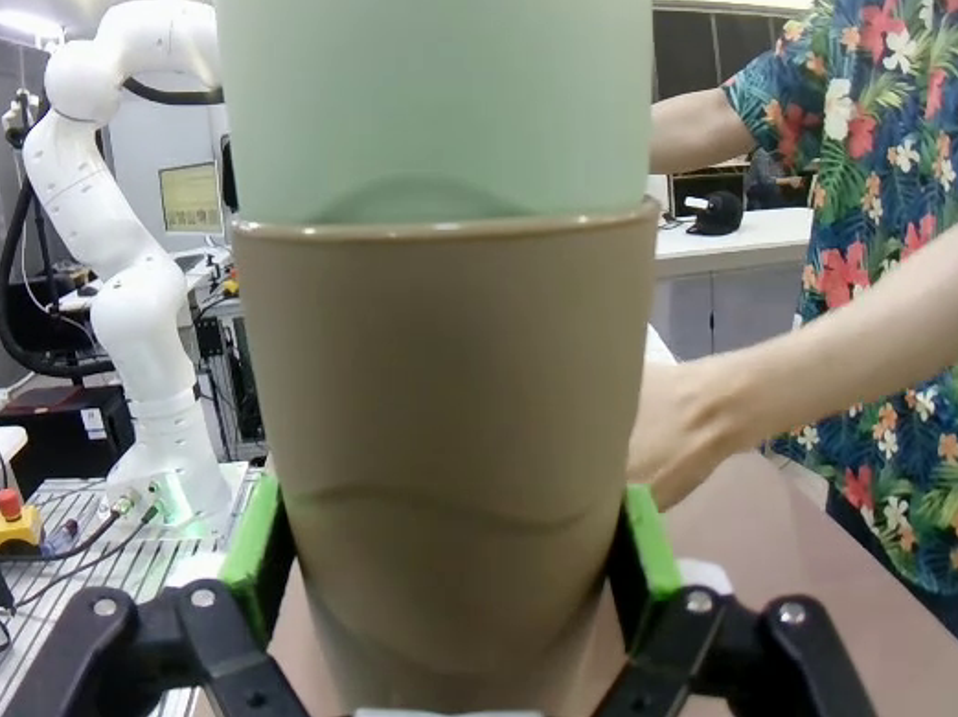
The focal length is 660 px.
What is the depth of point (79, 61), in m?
0.768
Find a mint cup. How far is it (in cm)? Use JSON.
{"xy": [438, 46], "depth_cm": 7.9}
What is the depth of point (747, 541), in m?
0.551
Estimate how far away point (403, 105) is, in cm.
8.2
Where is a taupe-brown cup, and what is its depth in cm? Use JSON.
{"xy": [447, 368], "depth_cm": 9.0}
